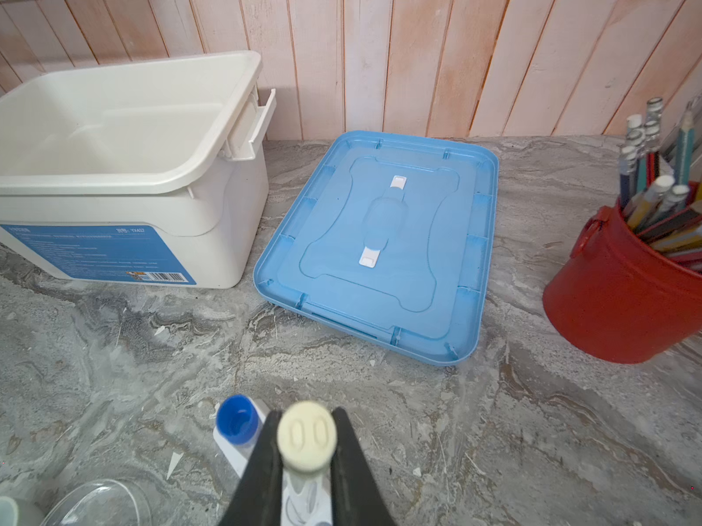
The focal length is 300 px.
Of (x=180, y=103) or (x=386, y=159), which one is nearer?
(x=180, y=103)

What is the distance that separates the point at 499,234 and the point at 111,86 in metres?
0.534

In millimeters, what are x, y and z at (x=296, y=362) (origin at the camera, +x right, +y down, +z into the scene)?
(-57, 94, 292)

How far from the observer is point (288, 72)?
1.489ft

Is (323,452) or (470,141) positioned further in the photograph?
(470,141)

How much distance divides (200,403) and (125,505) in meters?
0.087

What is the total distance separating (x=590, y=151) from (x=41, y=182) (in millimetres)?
661

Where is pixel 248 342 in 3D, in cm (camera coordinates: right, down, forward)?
(-11.0, 7.9, 30.2)

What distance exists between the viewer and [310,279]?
34.2 cm

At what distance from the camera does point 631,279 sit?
246 mm

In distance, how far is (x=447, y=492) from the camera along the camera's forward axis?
0.786ft

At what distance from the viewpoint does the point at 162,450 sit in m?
0.242

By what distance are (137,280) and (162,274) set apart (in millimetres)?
48

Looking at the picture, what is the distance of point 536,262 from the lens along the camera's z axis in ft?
1.205

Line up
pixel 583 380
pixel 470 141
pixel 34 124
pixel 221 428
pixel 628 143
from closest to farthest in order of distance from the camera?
1. pixel 221 428
2. pixel 628 143
3. pixel 583 380
4. pixel 34 124
5. pixel 470 141

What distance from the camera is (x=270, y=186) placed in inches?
17.88

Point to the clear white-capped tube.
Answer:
[307, 435]

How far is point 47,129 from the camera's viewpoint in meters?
0.337
